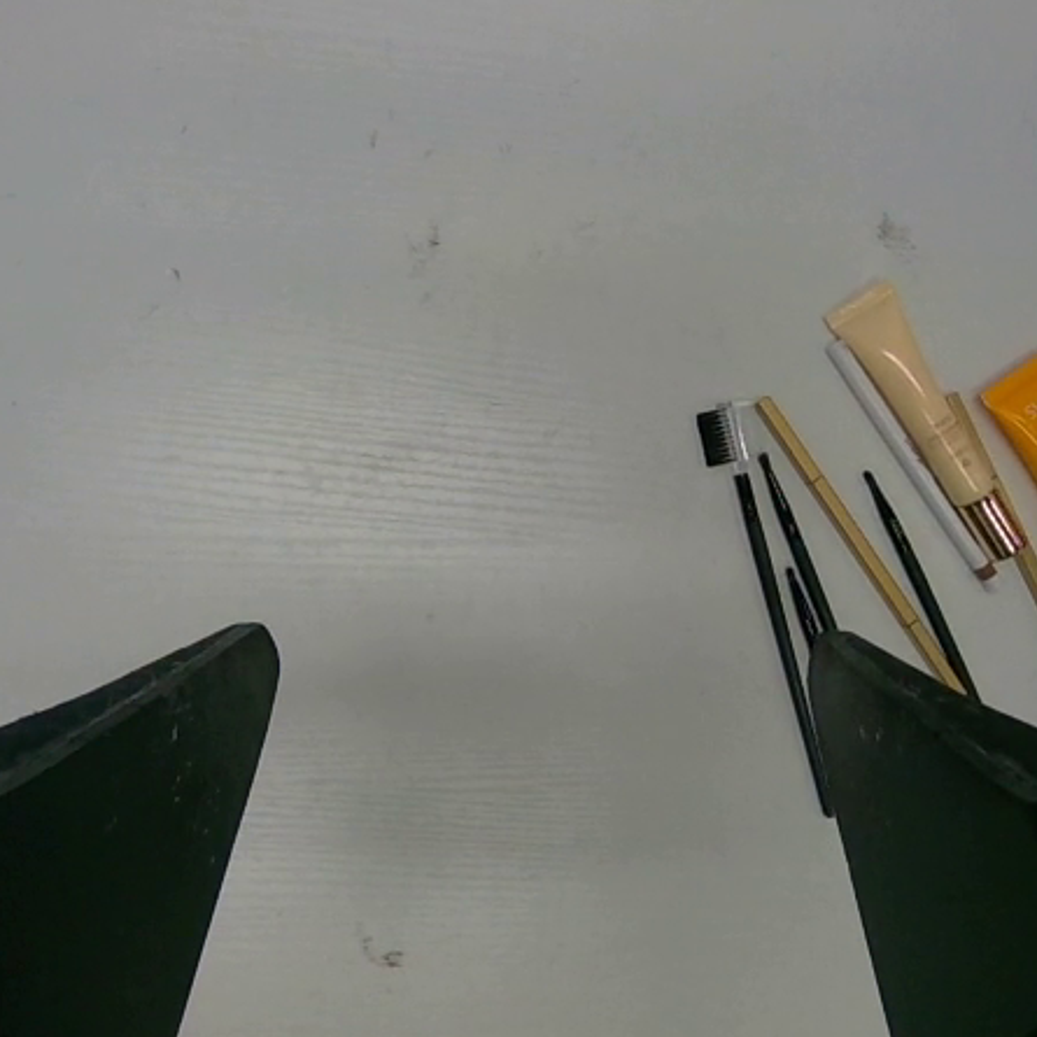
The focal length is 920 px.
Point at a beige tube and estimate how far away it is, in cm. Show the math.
Location: (868, 322)
Endpoints: (855, 298), (1022, 549)
Apparent size = √((1022 − 855)² + (549 − 298)²) = 301 px
Real size ≈ 12.4 cm
Distance = focal length × real size / apparent size = 920 × 12.4 / 301 = 37.9 cm
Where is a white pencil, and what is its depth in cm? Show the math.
Location: (847, 362)
Endpoints: (832, 341), (988, 578)
Apparent size = √((988 − 832)² + (578 − 341)²) = 284 px
Real size ≈ 12.0 cm
Distance = focal length × real size / apparent size = 920 × 12.0 / 284 = 38.9 cm
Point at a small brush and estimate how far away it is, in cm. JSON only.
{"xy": [721, 432], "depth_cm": 36.7}
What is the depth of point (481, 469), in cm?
35.0
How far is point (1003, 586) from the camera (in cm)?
38.9
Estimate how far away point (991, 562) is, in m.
0.382
